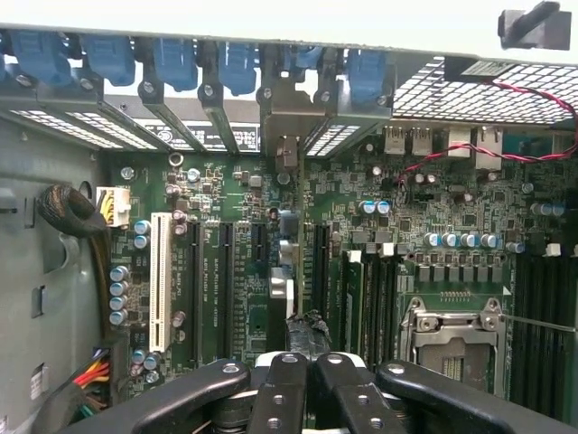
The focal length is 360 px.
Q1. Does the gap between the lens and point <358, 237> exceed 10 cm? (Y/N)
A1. Y

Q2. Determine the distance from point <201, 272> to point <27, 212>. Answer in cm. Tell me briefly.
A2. The straight-line distance between point <201, 272> and point <27, 212> is 10.1 cm.

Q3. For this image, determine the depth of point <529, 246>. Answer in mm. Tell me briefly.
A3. Point <529, 246> lies at roughly 246 mm from the camera.

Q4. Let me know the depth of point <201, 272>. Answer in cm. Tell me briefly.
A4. Point <201, 272> is at a depth of 23.0 cm.

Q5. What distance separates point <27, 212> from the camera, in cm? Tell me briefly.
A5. Point <27, 212> is at a depth of 15.9 cm.

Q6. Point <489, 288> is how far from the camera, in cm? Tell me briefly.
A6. Point <489, 288> sits 24.7 cm from the camera.

